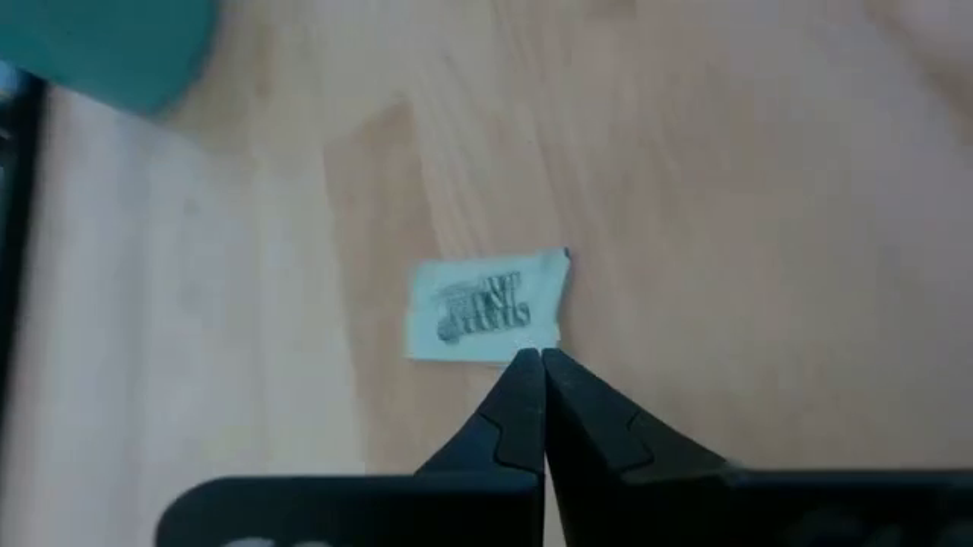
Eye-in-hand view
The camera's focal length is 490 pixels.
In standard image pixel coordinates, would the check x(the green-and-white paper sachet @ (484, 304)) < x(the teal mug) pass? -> no
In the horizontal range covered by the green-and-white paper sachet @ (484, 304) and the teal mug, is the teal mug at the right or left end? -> left
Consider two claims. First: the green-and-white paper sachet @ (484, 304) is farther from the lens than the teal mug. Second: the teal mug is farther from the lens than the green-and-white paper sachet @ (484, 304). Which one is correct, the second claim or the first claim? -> the second claim
